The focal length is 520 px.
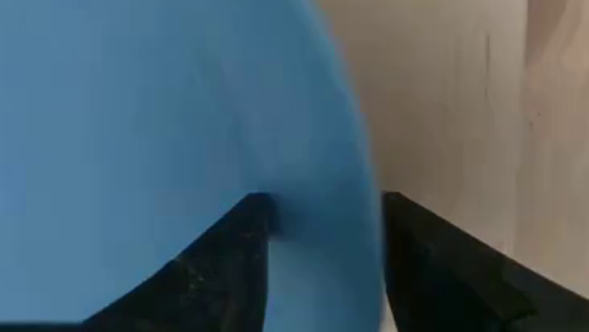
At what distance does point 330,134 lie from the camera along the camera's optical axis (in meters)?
0.106

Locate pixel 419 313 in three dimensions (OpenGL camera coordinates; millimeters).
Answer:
(20, -23, -86)

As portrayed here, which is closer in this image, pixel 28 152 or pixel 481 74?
pixel 481 74

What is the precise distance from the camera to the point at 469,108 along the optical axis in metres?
0.105

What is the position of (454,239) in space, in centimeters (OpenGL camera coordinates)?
(2.5, -1.1, -8.4)

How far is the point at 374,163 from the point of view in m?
0.110

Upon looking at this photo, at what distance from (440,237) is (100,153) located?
78 mm

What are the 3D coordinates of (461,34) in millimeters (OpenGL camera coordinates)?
(33, 26, -101)

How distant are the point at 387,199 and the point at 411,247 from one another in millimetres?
17

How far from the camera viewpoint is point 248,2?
10.4 cm

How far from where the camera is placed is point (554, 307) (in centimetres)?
6.4

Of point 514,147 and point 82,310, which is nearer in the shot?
point 514,147

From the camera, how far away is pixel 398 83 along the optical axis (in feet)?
0.346

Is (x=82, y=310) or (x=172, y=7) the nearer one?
(x=172, y=7)

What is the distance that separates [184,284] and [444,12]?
0.070m

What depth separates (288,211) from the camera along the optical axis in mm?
113

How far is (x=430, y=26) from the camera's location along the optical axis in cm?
10.1

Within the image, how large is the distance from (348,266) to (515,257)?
35mm

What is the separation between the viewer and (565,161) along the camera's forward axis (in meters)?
0.105

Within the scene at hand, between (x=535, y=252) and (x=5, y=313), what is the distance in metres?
0.128

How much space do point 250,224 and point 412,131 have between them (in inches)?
1.58
